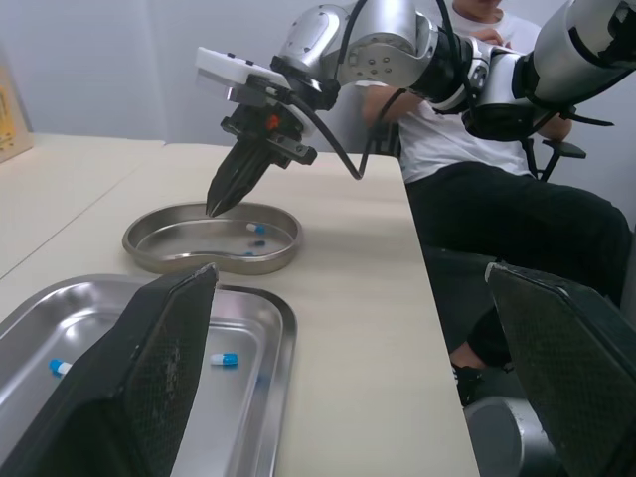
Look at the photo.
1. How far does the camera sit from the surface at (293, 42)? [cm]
32.6 cm
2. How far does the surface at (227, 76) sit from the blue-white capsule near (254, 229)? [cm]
19.4 cm
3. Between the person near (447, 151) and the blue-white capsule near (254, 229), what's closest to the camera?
The blue-white capsule
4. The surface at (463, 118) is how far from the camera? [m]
0.404 m
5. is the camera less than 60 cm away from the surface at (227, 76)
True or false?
True
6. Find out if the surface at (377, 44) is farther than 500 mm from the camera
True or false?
False
